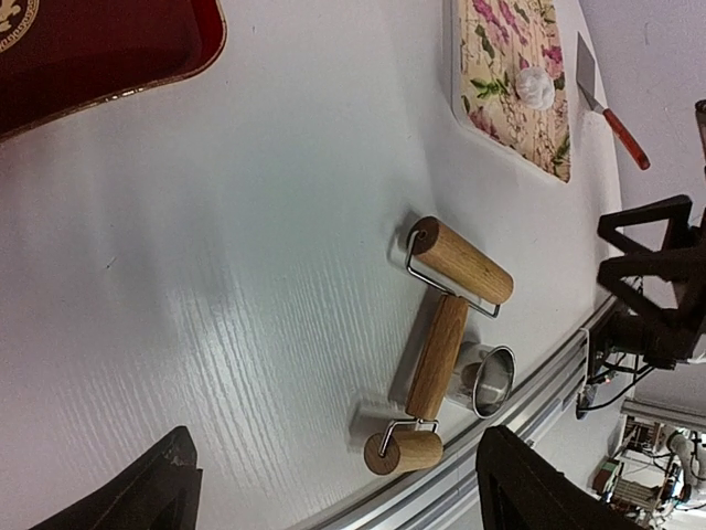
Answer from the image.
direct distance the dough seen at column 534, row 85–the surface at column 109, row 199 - 36cm
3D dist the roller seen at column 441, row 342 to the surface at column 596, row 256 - 39cm
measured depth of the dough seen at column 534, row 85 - 31cm
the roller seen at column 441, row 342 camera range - 25cm
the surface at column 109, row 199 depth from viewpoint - 16cm
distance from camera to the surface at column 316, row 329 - 22cm
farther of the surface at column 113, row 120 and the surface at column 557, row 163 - the surface at column 557, row 163
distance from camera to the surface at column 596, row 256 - 48cm
